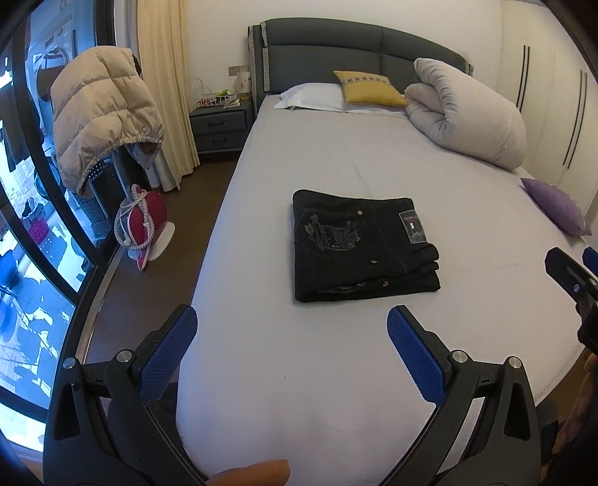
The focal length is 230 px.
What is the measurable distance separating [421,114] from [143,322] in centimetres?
184.6

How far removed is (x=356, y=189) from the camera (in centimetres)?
53.9

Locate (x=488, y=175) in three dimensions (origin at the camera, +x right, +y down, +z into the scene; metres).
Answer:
(0.813, -0.281, 0.687)

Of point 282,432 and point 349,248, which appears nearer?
point 282,432

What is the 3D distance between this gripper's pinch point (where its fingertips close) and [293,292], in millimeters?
213

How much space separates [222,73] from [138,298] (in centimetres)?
167.8

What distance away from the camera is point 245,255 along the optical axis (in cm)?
39.2

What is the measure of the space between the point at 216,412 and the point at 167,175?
1.577 meters

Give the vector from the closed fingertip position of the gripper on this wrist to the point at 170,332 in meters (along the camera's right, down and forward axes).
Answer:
(-0.050, 0.002, -0.053)

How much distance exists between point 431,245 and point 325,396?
283 mm

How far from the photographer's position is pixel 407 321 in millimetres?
92

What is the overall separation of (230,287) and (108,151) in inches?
29.52

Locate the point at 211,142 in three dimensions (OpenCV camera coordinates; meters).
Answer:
(-0.620, -0.739, 1.516)

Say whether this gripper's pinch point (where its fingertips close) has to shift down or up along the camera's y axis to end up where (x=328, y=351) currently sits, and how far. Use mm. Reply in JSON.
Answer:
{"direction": "down", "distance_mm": 106}

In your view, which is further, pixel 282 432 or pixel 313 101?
pixel 313 101

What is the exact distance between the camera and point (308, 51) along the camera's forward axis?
1.198 m

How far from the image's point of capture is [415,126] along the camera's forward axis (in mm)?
1024

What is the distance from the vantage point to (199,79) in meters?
1.377

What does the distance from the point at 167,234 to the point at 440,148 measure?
5.212 feet

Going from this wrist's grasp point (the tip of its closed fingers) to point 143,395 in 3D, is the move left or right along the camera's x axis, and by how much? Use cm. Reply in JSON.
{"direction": "left", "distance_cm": 5.0}

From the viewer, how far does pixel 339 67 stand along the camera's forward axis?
1277 millimetres

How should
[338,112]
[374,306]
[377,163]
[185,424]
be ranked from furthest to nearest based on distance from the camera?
[338,112] → [377,163] → [374,306] → [185,424]

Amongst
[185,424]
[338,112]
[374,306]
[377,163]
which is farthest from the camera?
[338,112]

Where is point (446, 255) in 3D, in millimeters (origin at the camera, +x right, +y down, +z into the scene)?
(298, 27, 386)

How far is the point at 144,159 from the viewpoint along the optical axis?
805mm

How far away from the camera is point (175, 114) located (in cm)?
119.4

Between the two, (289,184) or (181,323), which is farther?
(289,184)
